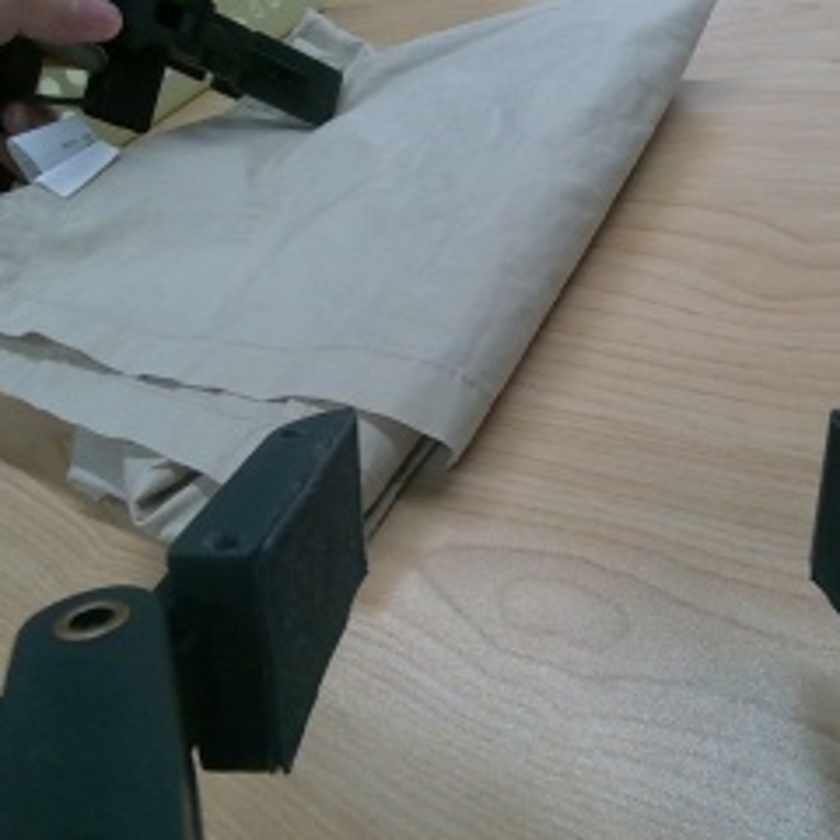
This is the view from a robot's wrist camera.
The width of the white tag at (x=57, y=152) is three centimetres.
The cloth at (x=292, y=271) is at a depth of twenty-one centimetres.
